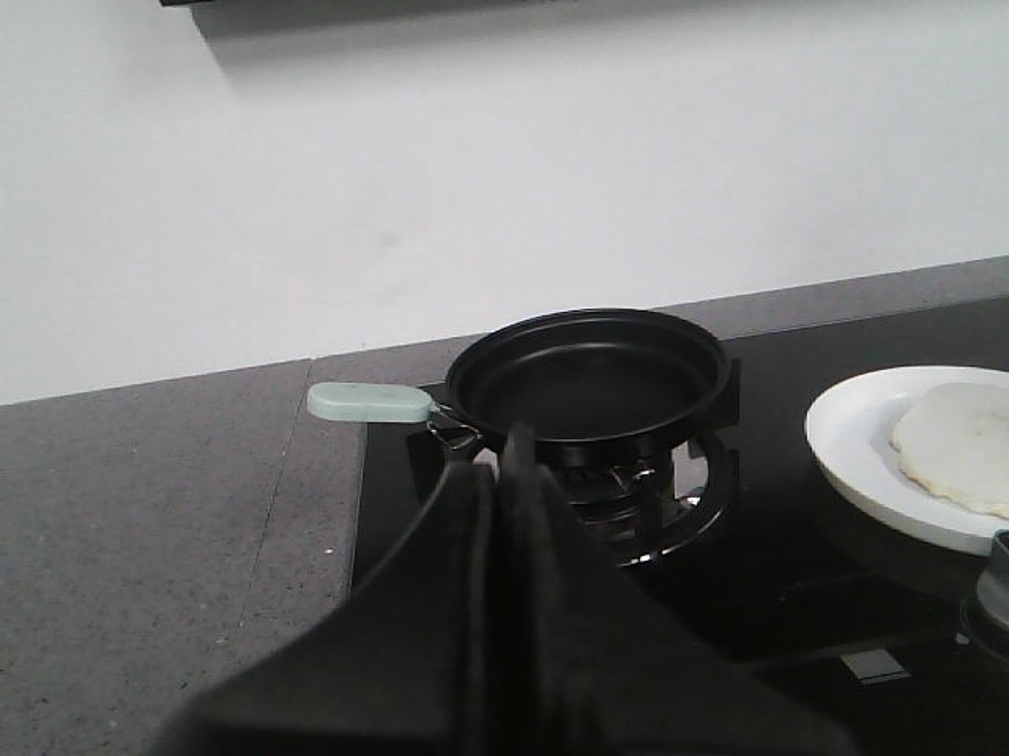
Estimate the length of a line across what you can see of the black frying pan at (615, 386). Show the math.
Real size ≈ 22.3 cm
Edges: (309, 400), (726, 381)
Apparent size = √((726 - 309)² + (400 - 381)²) = 417 px
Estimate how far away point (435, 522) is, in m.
0.099
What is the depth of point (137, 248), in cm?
66.9
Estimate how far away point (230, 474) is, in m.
0.562
